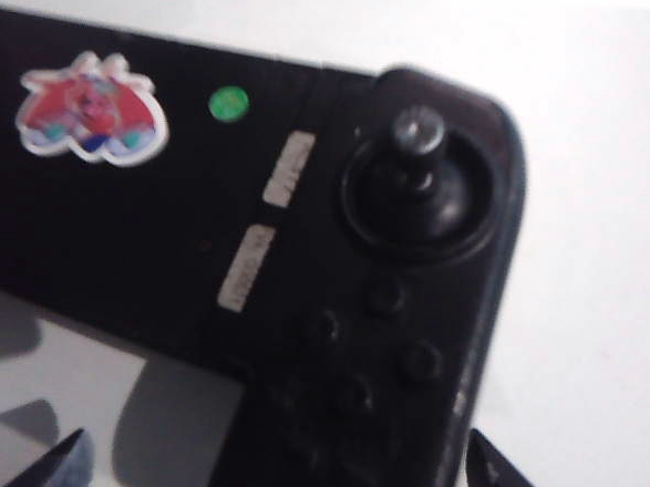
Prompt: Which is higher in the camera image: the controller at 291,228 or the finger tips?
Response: the controller at 291,228

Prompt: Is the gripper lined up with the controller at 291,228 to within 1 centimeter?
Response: no

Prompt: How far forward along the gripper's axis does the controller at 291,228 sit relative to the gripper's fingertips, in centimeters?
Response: 2.9

